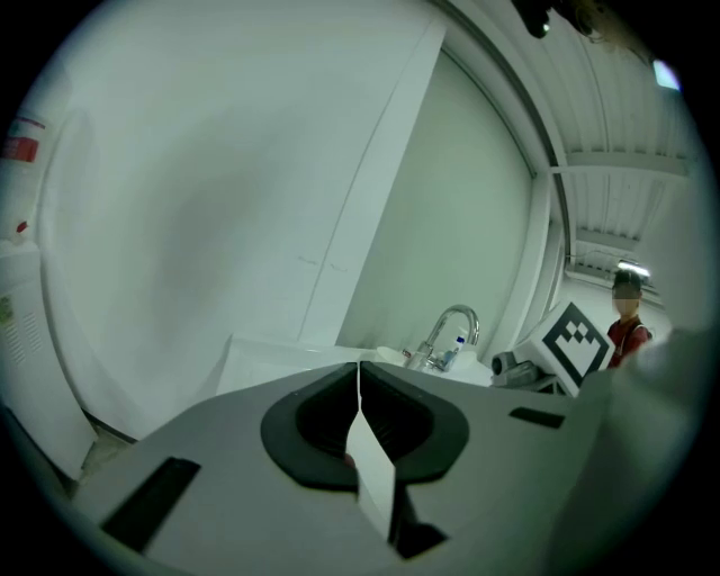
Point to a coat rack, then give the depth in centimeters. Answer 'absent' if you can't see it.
absent
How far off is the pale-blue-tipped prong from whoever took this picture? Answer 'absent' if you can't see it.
absent
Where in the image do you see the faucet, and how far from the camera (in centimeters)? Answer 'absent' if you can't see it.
(435, 330), 45.7 cm
